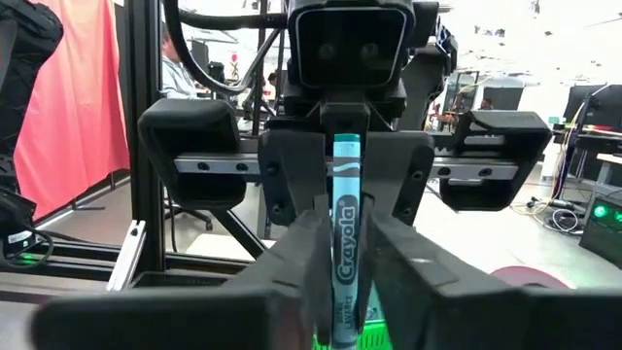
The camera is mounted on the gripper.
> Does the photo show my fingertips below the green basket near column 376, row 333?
No
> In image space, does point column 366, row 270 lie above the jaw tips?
No
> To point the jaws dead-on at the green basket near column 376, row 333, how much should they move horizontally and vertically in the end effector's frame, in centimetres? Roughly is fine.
Right by 7 cm; down by 25 cm
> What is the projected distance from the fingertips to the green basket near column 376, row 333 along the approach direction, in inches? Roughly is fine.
7 in
